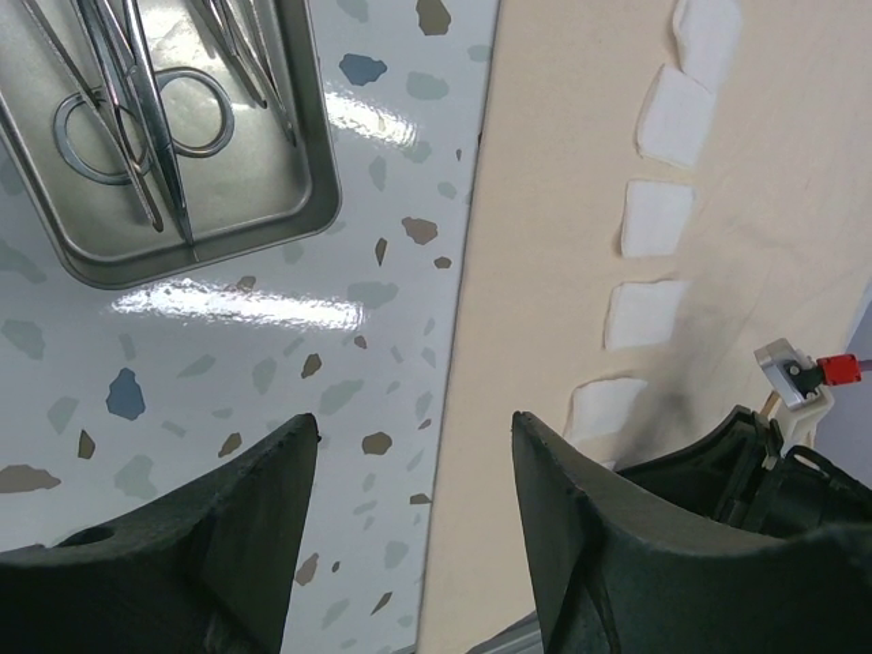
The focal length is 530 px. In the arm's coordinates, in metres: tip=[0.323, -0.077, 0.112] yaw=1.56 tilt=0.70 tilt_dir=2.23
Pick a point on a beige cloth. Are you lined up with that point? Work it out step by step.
Beige cloth: at (777, 244)
Where the gripper would land if lowered vertically: (291, 306)
Error right in the picture ≈ 0.434 m
Error up in the picture ≈ -0.035 m, after correcting for the viewing angle (in raw pixels, the point is above the landing spot)
Picture right, in the arm's axes = (cos(yaw), sin(yaw)) = (cos(1.56), sin(1.56)) = (0.011, 1.000)
Picture up, in the arm's axes = (-sin(yaw), cos(yaw)) = (-1.000, 0.011)
Move = error right × picture right + error up × picture up = 0.434 × (0.011, 1.000) + (-0.035) × (-1.000, 0.011) = (0.040, 0.434) m
New position = tip + move = (0.323, -0.077) + (0.040, 0.434) = (0.363, 0.357) m
Length of the move = √(0.040² + 0.434²) = 0.436 m
Lined up (within 0.02 m)? 0.436 ≥ 0.02, so no
